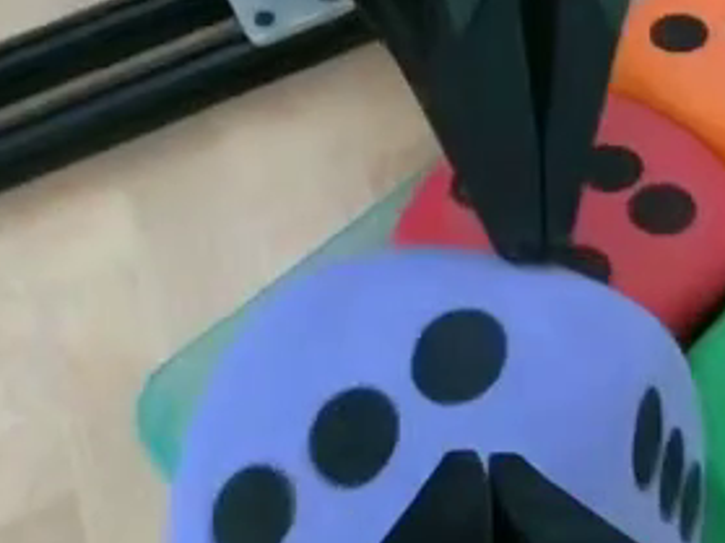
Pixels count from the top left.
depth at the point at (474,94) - 12.9 centimeters
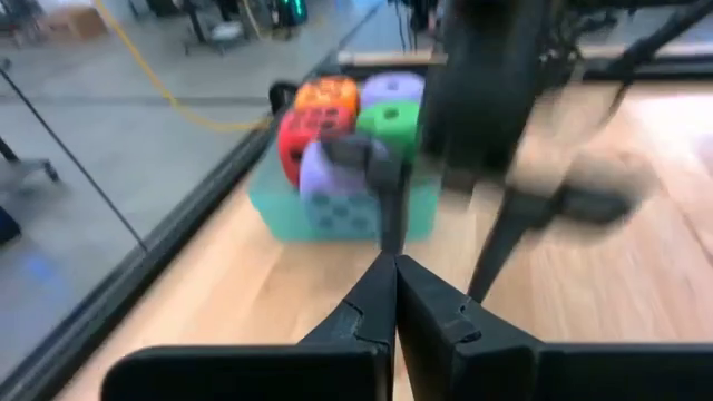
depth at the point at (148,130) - 260.7 centimeters
